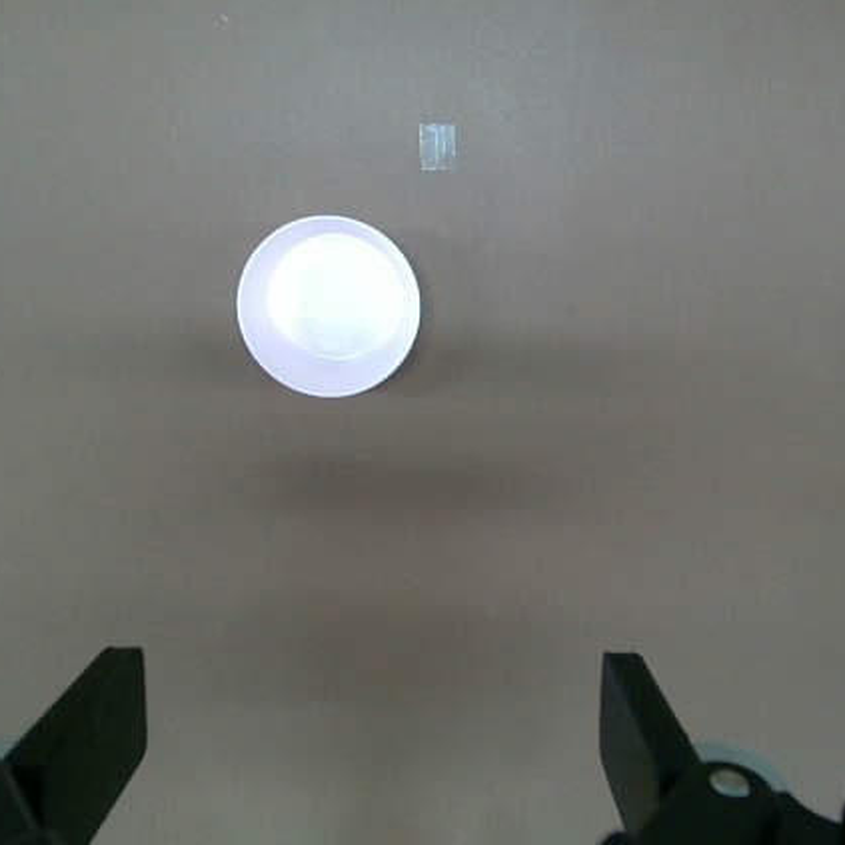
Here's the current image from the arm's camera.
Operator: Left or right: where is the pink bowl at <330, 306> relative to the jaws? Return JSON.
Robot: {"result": "left"}
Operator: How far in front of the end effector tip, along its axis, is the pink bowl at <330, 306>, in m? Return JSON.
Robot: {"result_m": 0.390}
